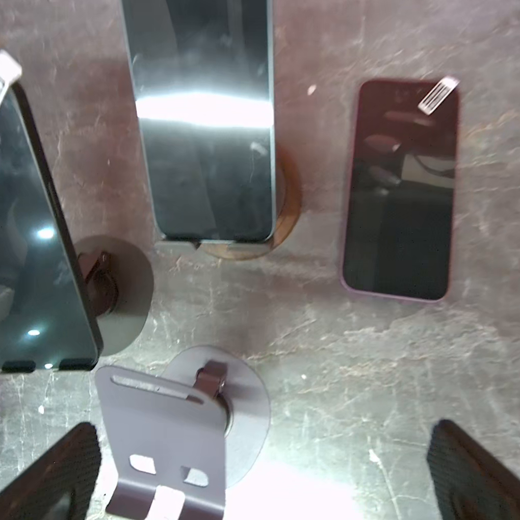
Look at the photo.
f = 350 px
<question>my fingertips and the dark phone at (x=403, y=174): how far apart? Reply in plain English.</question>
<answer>Measured at the fingertips, my distance to the dark phone at (x=403, y=174) is 201 millimetres.</answer>
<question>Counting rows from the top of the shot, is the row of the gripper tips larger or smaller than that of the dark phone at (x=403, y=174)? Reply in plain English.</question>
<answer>The row number is larger for the gripper tips.</answer>
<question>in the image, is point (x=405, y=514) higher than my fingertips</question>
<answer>No.</answer>
